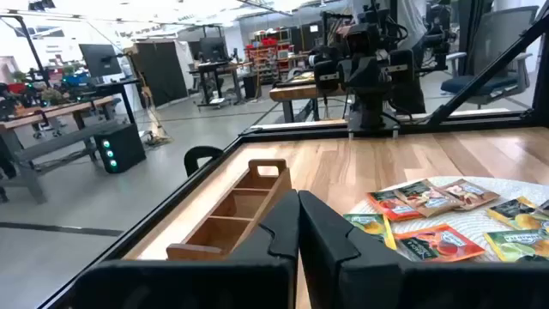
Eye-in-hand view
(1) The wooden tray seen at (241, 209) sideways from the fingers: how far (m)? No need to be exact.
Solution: left 0.07m
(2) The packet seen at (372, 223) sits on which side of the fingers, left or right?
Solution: right
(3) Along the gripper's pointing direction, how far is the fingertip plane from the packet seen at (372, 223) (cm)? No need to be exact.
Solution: 21cm
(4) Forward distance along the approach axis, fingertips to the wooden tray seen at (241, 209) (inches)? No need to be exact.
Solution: 11in
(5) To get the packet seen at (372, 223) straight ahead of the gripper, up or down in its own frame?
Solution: down
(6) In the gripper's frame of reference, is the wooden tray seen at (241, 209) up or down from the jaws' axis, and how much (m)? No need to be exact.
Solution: down 0.17m
